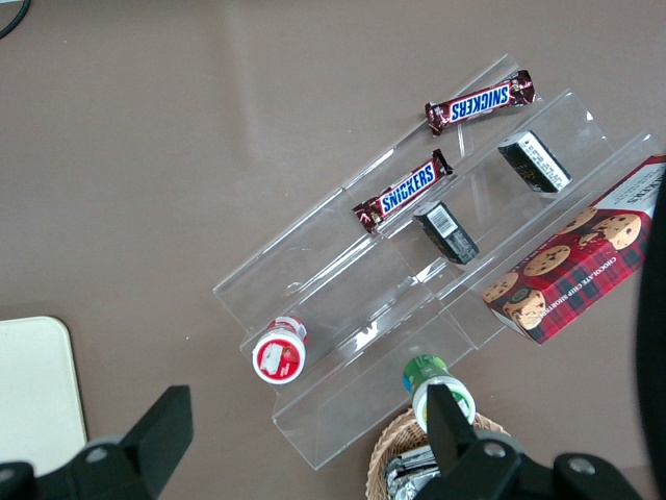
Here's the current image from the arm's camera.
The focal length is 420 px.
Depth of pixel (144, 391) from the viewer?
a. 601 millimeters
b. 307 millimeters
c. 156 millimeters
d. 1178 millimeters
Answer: a.
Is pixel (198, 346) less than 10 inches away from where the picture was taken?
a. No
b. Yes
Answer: a.
